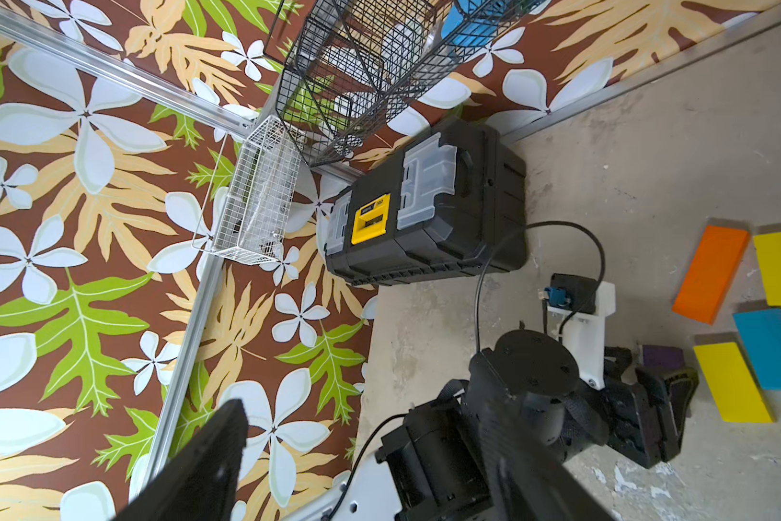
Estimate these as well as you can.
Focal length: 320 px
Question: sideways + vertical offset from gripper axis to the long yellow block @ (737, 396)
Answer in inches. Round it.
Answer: 13 right, then 6 down

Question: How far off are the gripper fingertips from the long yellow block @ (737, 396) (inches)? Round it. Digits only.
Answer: 15

